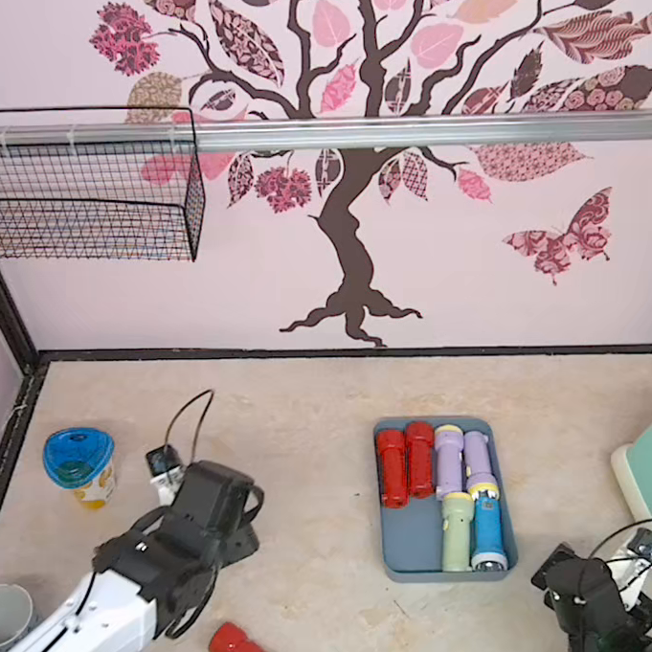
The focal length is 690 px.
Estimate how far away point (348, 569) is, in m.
0.977
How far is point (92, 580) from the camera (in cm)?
53.6
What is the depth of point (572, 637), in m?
0.711
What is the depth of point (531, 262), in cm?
116.7
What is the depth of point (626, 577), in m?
0.773
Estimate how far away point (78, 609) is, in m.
0.523
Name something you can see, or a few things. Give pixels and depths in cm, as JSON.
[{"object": "blue lidded cup", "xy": [81, 460], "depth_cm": 96.6}]
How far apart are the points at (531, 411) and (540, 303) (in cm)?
19.9
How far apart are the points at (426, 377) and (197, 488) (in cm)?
65.9
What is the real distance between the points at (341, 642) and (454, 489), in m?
0.272
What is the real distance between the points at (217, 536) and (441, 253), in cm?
69.3
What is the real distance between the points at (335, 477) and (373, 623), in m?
0.242
